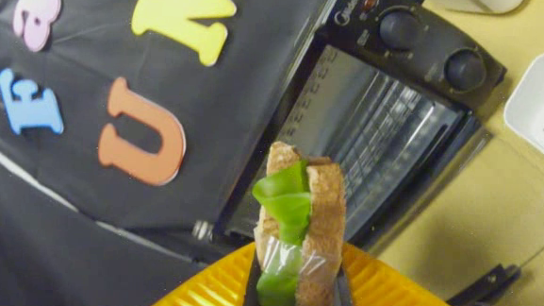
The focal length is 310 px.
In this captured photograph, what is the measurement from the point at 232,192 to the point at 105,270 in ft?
2.922

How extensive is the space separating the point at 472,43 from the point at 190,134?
2.387ft

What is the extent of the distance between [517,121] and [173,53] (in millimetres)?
742

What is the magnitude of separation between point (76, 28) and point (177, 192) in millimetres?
653

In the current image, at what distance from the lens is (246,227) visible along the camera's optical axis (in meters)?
0.358

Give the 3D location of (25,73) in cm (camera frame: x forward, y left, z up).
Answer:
(75.2, 85.6, 27.7)

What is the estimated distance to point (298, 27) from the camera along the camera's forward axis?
0.637 metres

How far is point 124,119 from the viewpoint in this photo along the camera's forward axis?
80.6cm

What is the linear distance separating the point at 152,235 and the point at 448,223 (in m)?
1.009

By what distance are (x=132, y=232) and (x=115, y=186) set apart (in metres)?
0.217

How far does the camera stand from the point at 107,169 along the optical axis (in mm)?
883

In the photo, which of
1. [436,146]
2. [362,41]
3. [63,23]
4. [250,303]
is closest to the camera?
[250,303]

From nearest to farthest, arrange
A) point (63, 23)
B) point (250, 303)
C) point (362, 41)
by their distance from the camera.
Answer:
1. point (250, 303)
2. point (362, 41)
3. point (63, 23)

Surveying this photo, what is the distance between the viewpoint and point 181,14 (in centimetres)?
65.7

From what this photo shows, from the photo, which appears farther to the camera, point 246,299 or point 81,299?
point 81,299

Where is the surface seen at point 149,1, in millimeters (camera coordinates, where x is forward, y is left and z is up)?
(647, 325, 433)

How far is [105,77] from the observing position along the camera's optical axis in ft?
2.458

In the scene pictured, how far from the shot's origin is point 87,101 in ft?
2.570

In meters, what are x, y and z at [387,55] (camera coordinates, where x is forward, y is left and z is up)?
(0.215, -0.091, 0.086)

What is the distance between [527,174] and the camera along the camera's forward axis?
172mm

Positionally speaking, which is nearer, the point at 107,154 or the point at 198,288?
the point at 198,288

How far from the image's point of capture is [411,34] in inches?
7.70
